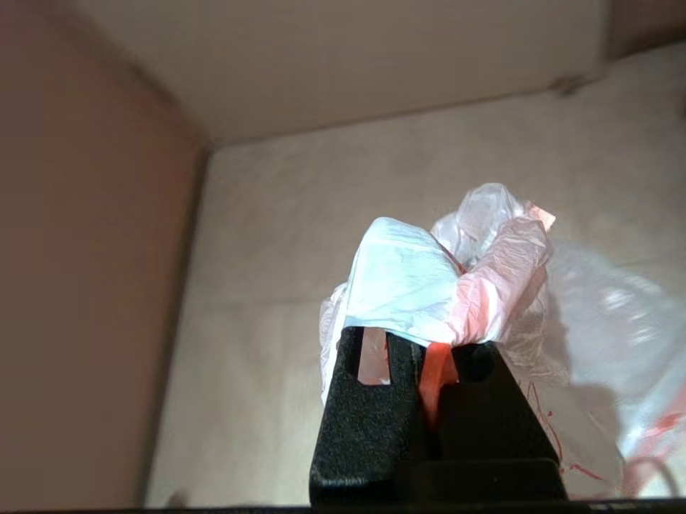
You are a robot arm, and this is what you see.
How far from the camera would you say the surface at (578, 88) is? Tell me briefly.
Roughly 951mm from the viewpoint.
Q: distance between the surface at (578, 88) and the surface at (227, 402)? Tell me briefly.
The distance is about 1020mm.
What's the length of the vector from the surface at (351, 58) to the surface at (672, 136)? Tell me briefly.
I get 658mm.
How much farther from the viewer is the surface at (227, 402) than the surface at (672, 136)? Tell me briefly.
Around 176mm deeper.
Camera-to-surface at (158, 148) range? Tell me briefly.
About 1190mm from the camera.
